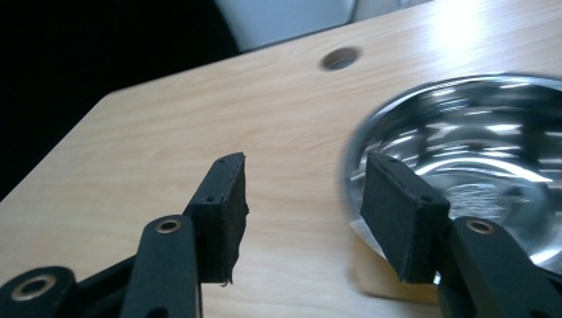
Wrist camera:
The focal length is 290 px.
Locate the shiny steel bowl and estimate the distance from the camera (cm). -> column 477, row 159, 18.7 cm
